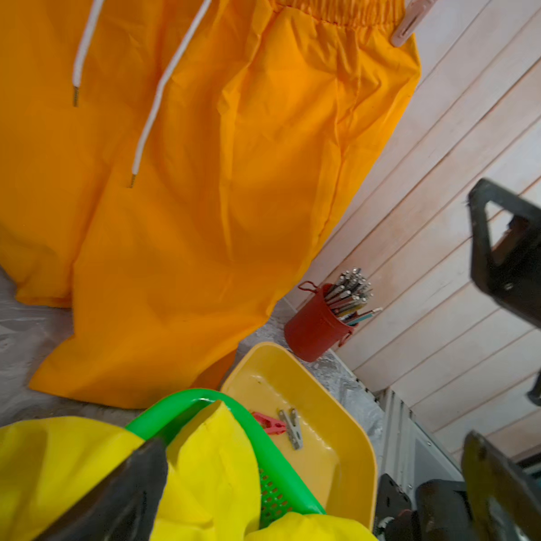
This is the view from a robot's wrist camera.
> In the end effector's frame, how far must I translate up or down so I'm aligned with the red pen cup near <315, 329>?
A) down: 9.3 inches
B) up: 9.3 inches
A)
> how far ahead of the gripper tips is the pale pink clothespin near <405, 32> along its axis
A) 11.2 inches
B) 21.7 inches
A)
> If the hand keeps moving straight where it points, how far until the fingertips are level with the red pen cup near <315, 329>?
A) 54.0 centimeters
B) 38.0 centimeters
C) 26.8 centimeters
B)
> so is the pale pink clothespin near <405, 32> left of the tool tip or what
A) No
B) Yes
A)
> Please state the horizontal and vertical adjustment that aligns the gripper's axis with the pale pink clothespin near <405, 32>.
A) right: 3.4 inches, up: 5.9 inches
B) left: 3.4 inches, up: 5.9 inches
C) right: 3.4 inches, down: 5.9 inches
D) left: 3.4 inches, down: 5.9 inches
A)
